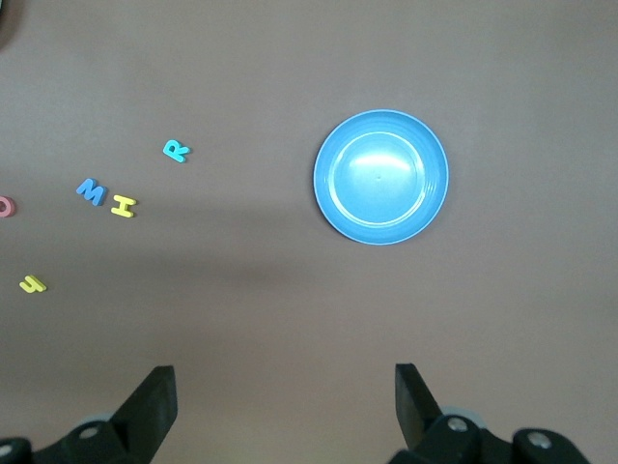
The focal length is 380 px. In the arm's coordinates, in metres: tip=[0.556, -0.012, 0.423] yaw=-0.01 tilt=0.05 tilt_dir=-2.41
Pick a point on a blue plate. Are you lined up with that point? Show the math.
Blue plate: pixel (381, 175)
Going straight down, the gripper lands at: (312, 230)
Gap right in the picture ~ 0.105 m
Gap up in the picture ~ 0.083 m
Picture right, in the arm's axes = (cos(yaw), sin(yaw)) = (cos(-0.01), sin(-0.01)) = (1.000, -0.010)
Picture up, in the arm's axes = (-sin(yaw), cos(yaw)) = (0.010, 1.000)
Move = gap right * picture right + gap up * picture up = 0.105 * (1.000, -0.010) + 0.083 * (0.010, 1.000) = (0.106, 0.082) m
Target = tip + move = (0.556, -0.012) + (0.106, 0.082) = (0.662, 0.070) m
Length of the move = sqrt(0.106**2 + 0.082**2) = 0.134 m
Lined up (within 0.02 m)? 0.134 >= 0.02, so no
